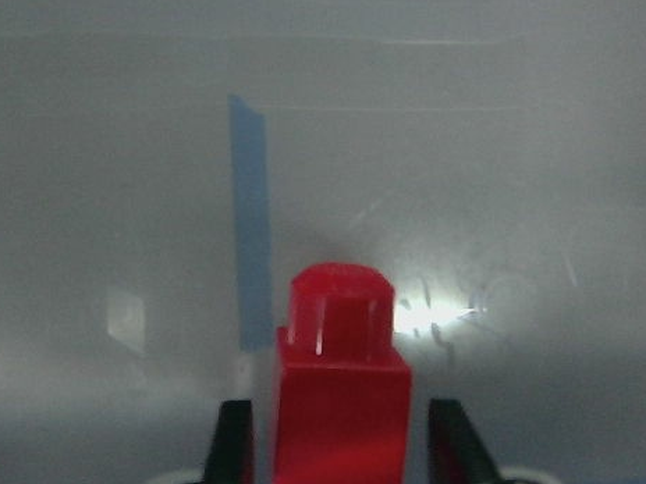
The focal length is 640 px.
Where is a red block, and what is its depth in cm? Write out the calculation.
Position in the image: (344, 378)
Edges: (277, 387), (409, 391)
Size in pixels = sqrt((409 - 277)^2 + (391 - 387)^2) = 132 px
Real size: about 3.1 cm
Depth = focal length * real size / size in pixels = 640 * 3.1 / 132 = 15.0 cm
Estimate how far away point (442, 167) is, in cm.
18.9
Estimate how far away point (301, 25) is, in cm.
18.1
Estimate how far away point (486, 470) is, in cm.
12.2
